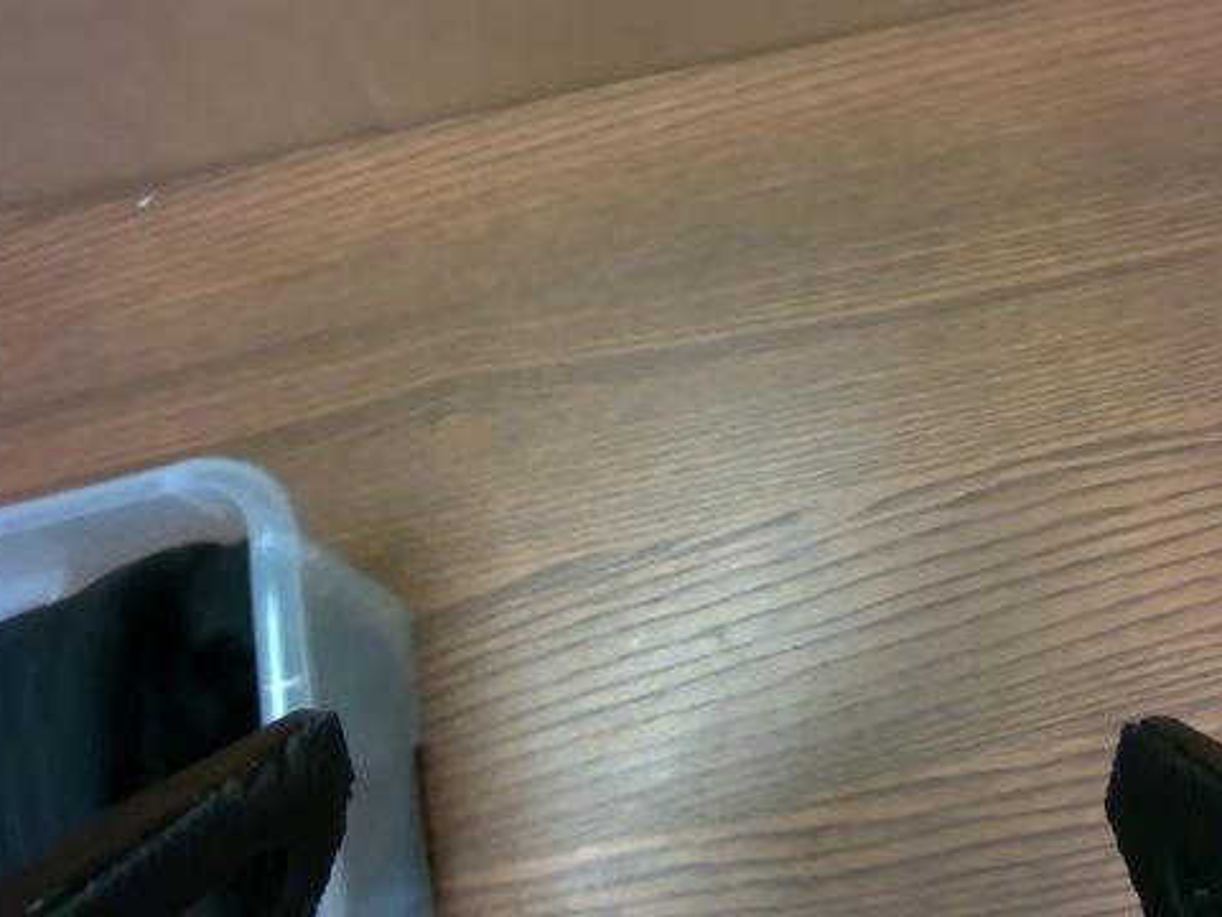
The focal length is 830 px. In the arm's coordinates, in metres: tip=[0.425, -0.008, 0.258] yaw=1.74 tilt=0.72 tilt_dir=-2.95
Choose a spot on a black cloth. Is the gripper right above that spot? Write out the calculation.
Black cloth: pixel (87, 696)
Spot straight below the gripper: (745, 718)
Offset right in the image ≈ -0.180 m
Offset up in the image ≈ 0.006 m
Image right, in the arm's axes = (cos(yaw), sin(yaw)) = (cos(1.74), sin(1.74)) = (-0.168, 0.986)
Image up, in the arm's axes = (-sin(yaw), cos(yaw)) = (-0.986, -0.168)
Move = offset right × image right + offset up × image up = -0.180 × (-0.168, 0.986) + 0.006 × (-0.986, -0.168) = (0.024, -0.178) m
Goal = tip + move = (0.425, -0.008) + (0.024, -0.178) = (0.449, -0.186) m
Length of the move = √(0.024² + (-0.178)²) = 0.180 m
Lined up (within 0.02 m)? 0.180 ≥ 0.02, so no
